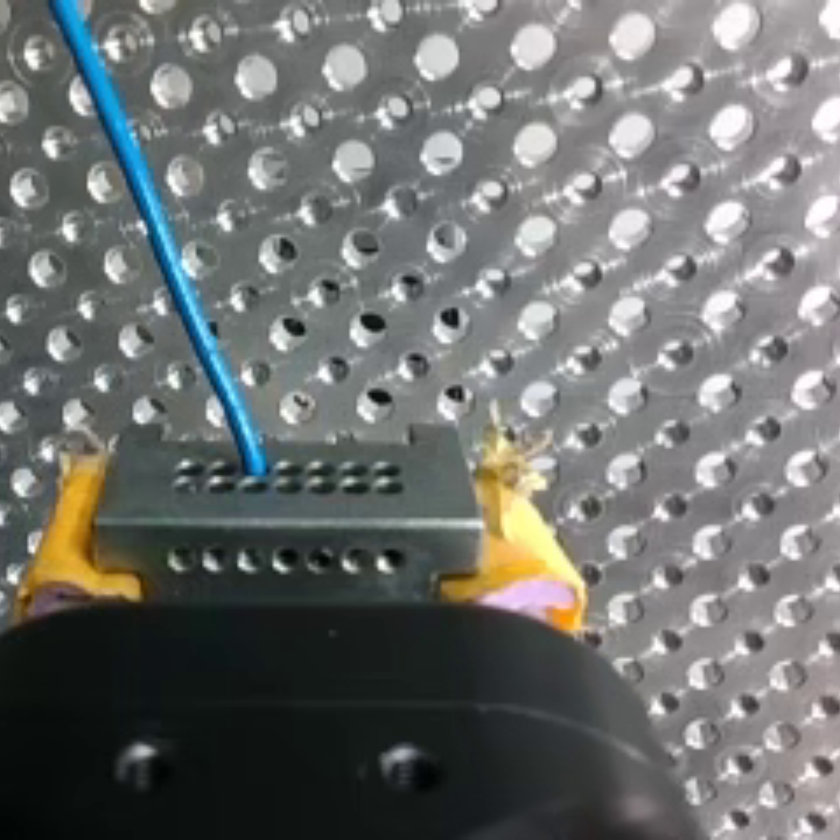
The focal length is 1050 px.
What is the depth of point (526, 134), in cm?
22.9
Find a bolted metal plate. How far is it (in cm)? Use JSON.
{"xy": [645, 218], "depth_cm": 23.2}
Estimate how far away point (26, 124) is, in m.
0.250
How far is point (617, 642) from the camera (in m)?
0.278
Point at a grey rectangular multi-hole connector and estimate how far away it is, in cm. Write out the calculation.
Position in the image: (355, 526)
Endpoints: (99, 514), (477, 514)
Size in pixels = 477 − 99 = 378 px
Real size ≈ 4.2 cm
Depth = focal length × real size / size in pixels = 1050 × 4.2 / 378 = 11.7 cm
